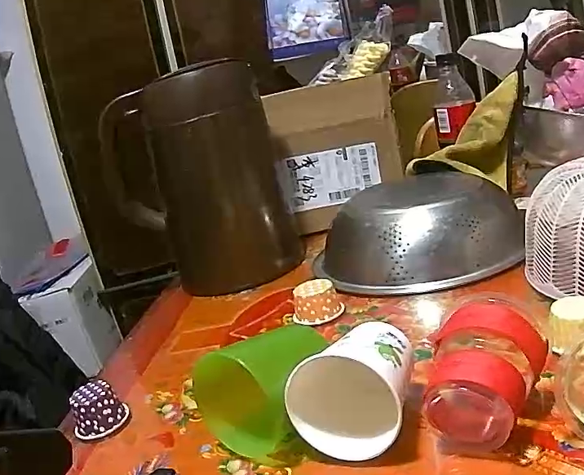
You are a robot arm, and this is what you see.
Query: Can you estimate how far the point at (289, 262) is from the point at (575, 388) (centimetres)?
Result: They're about 43.5 cm apart.
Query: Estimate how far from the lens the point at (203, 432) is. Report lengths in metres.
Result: Looks like 0.422 m.
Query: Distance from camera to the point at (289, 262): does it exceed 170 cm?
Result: No.
